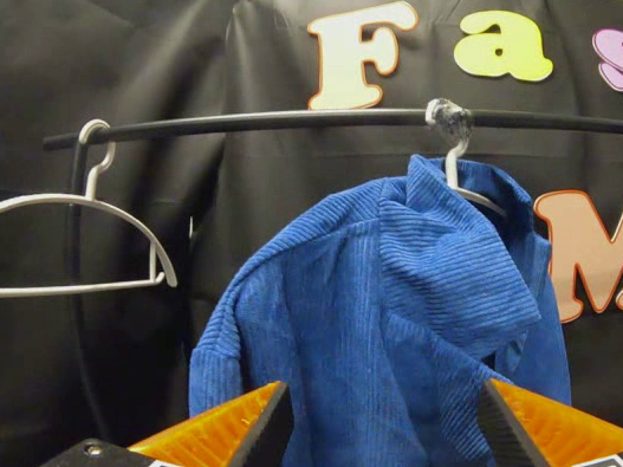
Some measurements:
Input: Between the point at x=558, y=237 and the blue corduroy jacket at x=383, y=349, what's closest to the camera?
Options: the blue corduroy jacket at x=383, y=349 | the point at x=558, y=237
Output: the blue corduroy jacket at x=383, y=349
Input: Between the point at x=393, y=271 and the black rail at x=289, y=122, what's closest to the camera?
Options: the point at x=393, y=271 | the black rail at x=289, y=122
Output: the point at x=393, y=271
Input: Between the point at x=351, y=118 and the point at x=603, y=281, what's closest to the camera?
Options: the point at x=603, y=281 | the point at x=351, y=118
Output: the point at x=351, y=118
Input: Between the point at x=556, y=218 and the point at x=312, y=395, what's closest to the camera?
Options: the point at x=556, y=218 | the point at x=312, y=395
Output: the point at x=312, y=395
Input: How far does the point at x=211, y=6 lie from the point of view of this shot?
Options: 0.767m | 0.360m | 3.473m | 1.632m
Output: 0.767m
